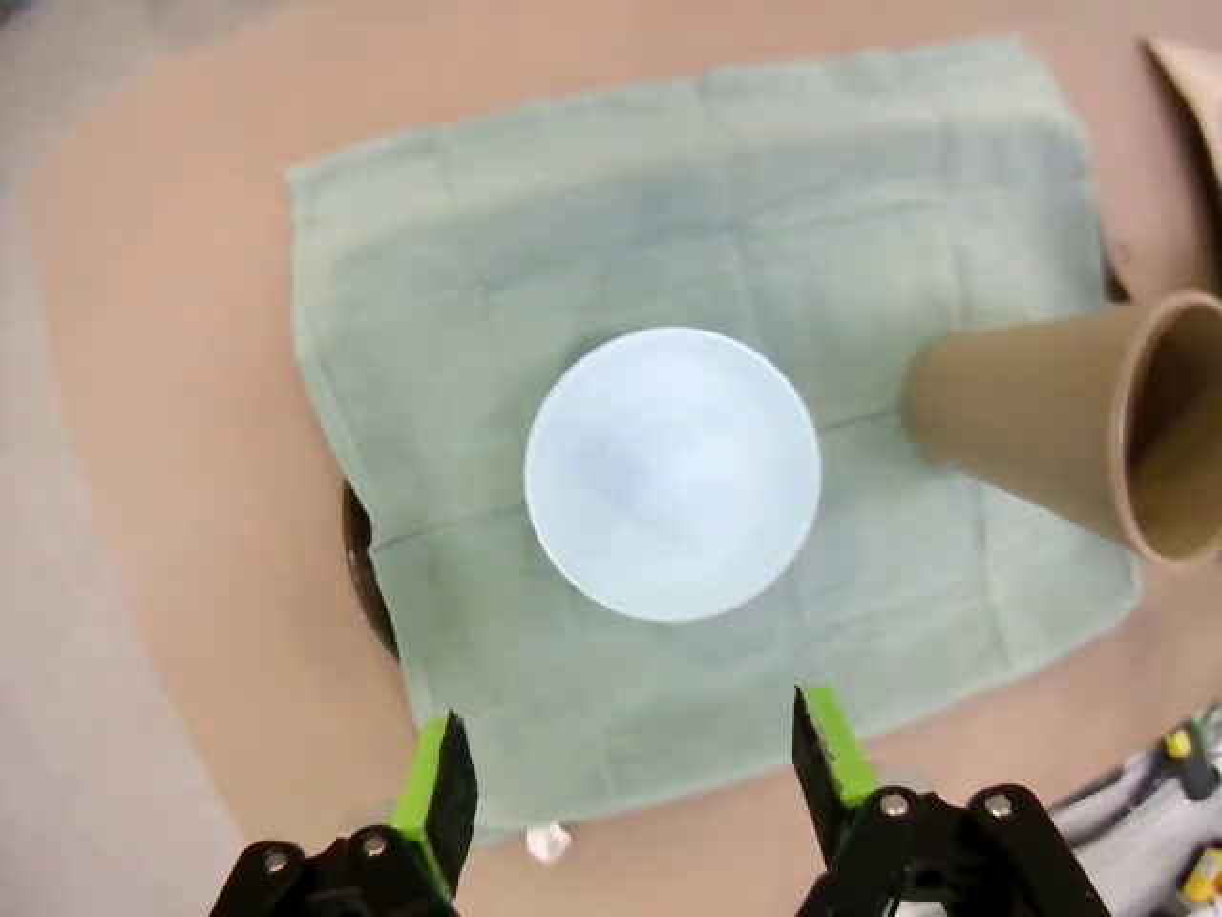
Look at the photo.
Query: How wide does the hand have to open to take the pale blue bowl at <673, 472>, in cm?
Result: 11.5 centimetres
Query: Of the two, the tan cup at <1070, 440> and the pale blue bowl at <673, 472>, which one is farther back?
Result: the pale blue bowl
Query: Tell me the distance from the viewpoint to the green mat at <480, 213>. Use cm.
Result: 27.7 centimetres
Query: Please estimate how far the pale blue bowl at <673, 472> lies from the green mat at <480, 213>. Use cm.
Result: 13.7 centimetres
